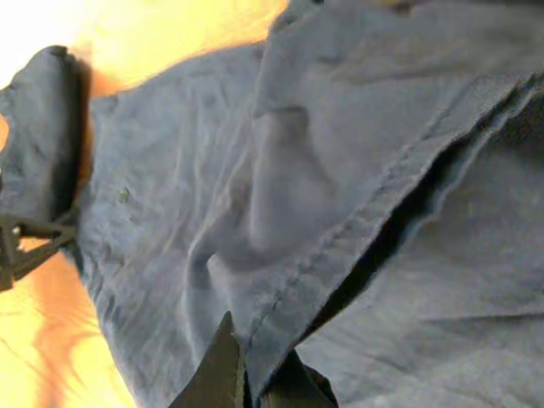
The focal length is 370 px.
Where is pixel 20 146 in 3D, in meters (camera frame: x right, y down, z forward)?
(-0.423, -0.097, 0.589)

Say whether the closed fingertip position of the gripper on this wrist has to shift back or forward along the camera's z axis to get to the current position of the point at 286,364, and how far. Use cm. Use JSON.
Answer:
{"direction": "back", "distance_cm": 2.9}

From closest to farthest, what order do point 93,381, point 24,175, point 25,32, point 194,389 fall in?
point 194,389
point 93,381
point 24,175
point 25,32

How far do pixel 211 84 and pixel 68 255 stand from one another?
1.016ft

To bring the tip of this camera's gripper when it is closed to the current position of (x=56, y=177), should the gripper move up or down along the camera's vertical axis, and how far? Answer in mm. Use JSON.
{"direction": "up", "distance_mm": 72}

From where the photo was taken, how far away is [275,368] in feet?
0.210

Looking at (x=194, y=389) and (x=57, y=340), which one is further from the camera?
(x=57, y=340)

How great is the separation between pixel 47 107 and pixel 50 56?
71 mm

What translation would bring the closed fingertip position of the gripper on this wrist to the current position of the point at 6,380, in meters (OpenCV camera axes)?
(-0.435, 0.259, 0.484)

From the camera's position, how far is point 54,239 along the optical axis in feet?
1.368

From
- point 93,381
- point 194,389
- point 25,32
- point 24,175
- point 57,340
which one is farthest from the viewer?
point 25,32

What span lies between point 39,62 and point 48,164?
148 mm

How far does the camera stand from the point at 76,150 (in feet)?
1.659

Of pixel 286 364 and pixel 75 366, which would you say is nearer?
pixel 286 364

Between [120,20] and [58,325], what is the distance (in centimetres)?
43.5

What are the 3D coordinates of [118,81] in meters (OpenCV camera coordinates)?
(-0.206, -0.165, 0.478)

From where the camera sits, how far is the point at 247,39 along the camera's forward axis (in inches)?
13.43

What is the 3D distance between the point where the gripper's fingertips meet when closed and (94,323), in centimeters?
42.0

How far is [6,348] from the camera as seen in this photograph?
0.595 metres

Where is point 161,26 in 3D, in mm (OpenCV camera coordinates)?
(-133, -213, 431)

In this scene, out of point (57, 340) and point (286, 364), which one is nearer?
point (286, 364)

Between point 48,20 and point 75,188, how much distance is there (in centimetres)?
38.2

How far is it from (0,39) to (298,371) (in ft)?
3.075

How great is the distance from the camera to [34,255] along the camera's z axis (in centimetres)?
38.9

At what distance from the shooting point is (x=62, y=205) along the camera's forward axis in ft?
1.651

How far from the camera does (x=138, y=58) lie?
1.487ft

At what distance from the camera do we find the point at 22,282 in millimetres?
590
